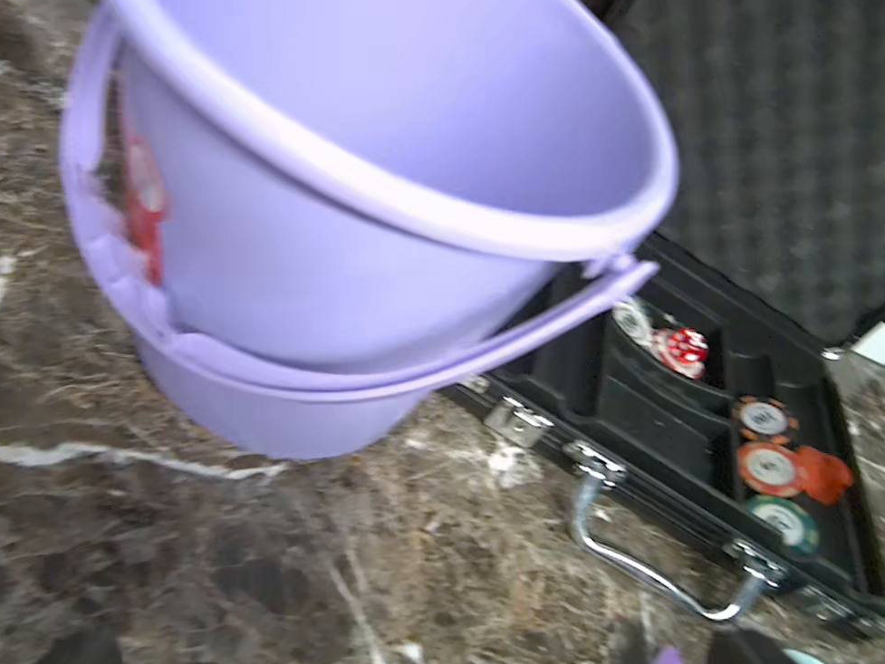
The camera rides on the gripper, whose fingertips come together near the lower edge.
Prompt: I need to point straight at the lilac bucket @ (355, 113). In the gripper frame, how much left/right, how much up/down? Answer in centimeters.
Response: left 2.9 centimeters, up 3.0 centimeters

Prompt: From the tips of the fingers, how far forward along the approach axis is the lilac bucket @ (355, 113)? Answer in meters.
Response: 0.270 meters

